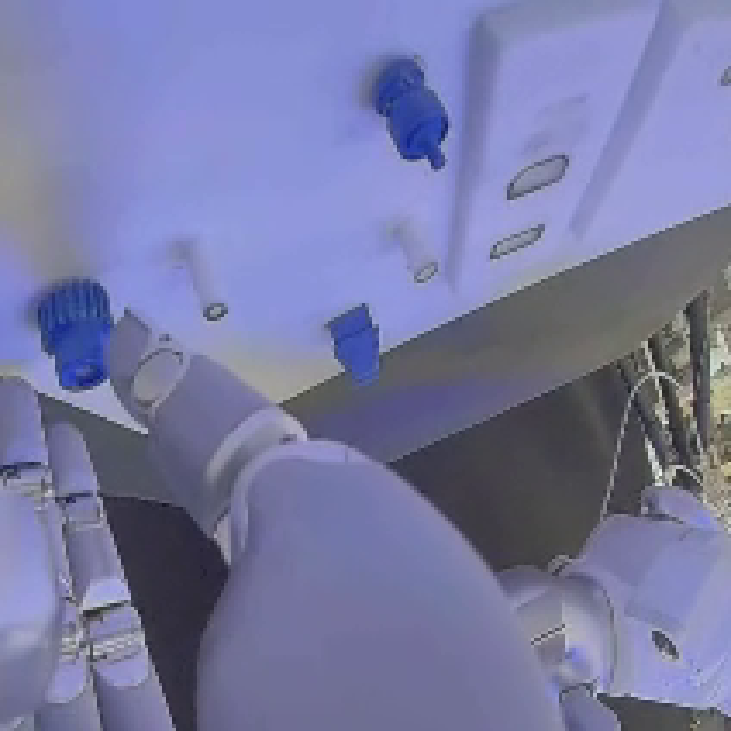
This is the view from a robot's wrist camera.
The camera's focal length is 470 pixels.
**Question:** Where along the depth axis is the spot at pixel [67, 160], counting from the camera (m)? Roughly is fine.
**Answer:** 0.08 metres

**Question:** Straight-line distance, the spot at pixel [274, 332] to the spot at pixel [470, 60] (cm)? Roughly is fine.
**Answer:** 12 centimetres

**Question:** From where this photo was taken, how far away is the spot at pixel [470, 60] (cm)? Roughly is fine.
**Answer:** 12 centimetres

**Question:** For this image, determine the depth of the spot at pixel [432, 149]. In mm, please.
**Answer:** 114 millimetres

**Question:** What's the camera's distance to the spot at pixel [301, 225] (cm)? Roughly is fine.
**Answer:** 15 centimetres

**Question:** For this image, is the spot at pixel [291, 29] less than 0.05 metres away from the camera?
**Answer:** no

